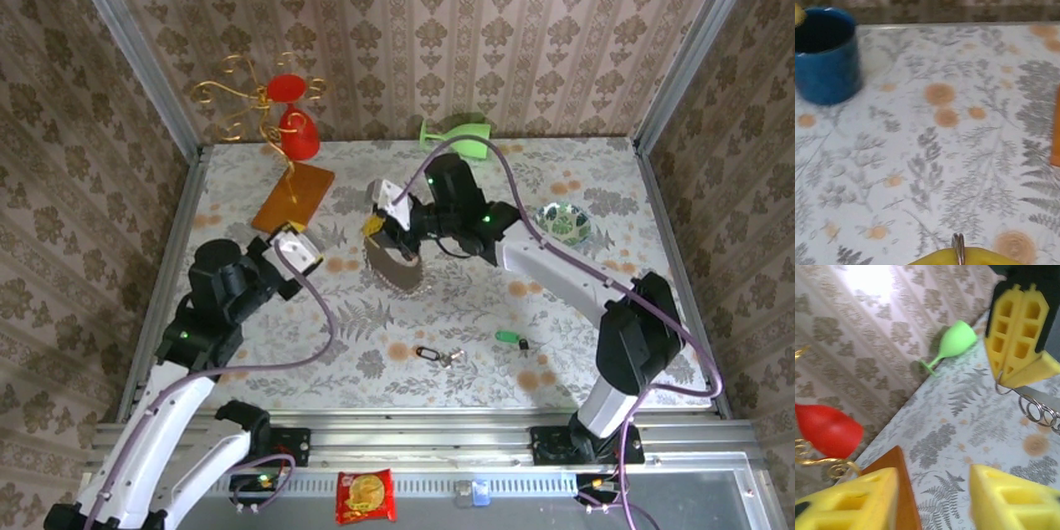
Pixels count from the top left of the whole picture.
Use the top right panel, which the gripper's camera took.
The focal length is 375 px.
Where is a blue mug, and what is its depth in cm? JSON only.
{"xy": [825, 53], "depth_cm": 39.1}
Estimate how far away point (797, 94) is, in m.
0.46
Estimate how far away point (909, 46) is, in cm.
53.8
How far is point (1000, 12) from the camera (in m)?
0.67
